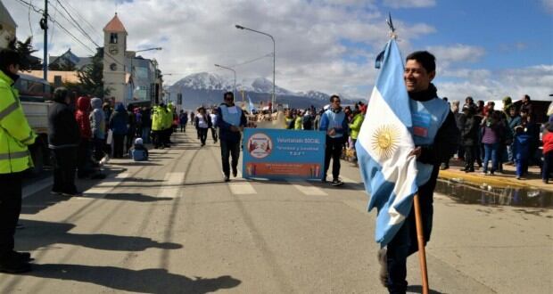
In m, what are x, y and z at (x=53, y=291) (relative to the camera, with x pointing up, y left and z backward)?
(-1.20, 1.84, -4.03)

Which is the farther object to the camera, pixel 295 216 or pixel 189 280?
pixel 295 216

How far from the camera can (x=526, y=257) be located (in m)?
5.30

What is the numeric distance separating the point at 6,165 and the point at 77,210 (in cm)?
299

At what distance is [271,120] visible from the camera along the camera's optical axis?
26.1 metres

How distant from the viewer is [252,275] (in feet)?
14.8

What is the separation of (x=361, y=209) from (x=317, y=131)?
355 centimetres

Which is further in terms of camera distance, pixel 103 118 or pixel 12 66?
pixel 103 118

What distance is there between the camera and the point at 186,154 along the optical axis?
59.5ft

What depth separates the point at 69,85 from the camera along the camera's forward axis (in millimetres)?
74438

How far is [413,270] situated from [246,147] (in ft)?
21.2

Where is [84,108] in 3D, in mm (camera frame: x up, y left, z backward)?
(792, 3923, -9945)

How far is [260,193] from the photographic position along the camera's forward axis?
350 inches

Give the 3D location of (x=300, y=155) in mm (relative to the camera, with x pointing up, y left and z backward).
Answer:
(-189, -528, -10891)

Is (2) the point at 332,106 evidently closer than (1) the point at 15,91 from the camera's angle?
No

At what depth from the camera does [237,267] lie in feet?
15.5

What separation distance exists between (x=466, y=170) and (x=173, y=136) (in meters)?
23.2

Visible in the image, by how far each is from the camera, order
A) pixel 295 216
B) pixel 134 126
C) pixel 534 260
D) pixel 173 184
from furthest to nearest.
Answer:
pixel 134 126
pixel 173 184
pixel 295 216
pixel 534 260

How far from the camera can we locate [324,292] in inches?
162

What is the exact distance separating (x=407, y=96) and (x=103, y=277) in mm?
3052

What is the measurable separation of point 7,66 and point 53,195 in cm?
448

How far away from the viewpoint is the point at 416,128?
143 inches

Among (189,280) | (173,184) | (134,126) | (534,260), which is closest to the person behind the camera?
(189,280)
